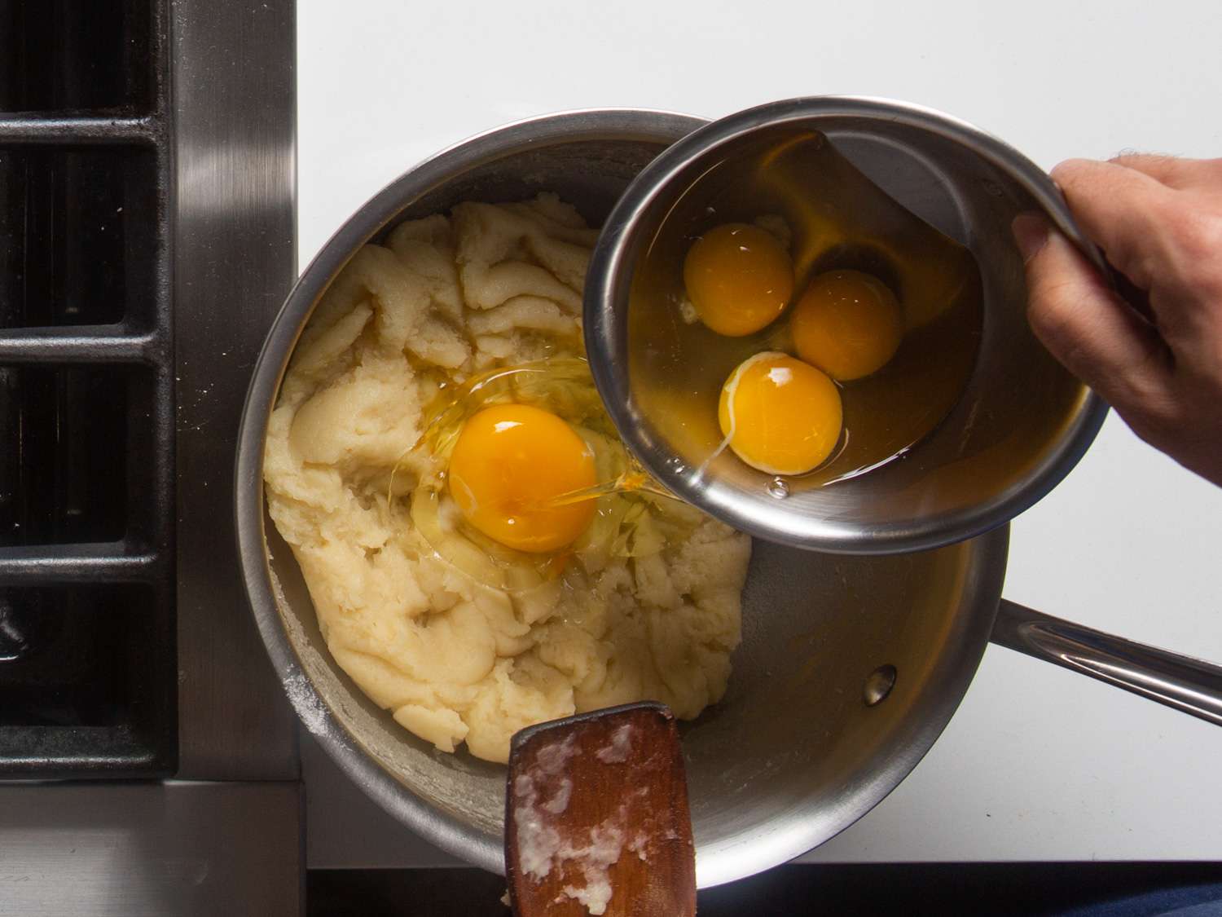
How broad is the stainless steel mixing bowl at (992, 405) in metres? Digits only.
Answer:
0.130
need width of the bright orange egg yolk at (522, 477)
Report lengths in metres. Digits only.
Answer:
0.038
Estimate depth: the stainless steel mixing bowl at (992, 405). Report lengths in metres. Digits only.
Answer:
0.365
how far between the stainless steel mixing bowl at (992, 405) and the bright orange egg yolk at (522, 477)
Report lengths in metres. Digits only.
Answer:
0.126
